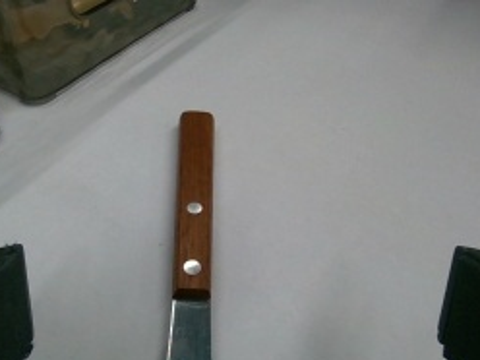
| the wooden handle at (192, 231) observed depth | 15 cm |
